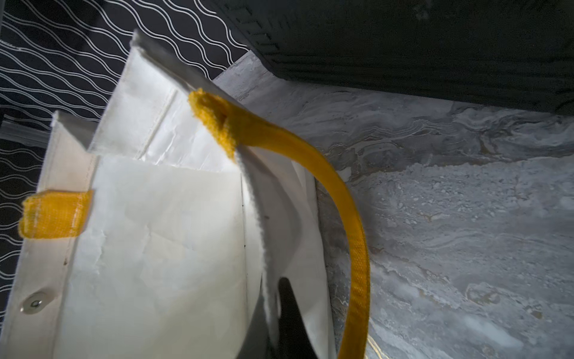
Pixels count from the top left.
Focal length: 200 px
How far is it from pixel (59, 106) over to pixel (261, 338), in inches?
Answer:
32.9 in
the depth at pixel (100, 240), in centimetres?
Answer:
19.7 cm
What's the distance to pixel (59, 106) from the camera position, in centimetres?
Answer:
57.2 cm
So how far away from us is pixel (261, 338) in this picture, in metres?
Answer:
0.061 m
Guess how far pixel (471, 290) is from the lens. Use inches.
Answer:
6.9 in
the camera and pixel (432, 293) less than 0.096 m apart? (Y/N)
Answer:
N
